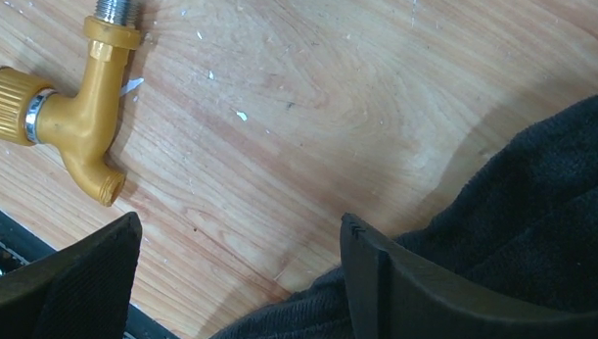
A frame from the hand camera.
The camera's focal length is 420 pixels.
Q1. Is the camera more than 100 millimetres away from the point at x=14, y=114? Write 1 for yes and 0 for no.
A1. 1

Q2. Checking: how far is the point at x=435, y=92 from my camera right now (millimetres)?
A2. 205 millimetres

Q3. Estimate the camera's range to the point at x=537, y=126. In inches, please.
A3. 6.8 inches

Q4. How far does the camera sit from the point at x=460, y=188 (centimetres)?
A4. 21.3 centimetres

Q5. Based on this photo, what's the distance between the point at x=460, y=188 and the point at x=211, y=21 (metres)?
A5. 0.149 metres

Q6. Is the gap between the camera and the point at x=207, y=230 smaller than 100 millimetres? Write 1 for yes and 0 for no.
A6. 0

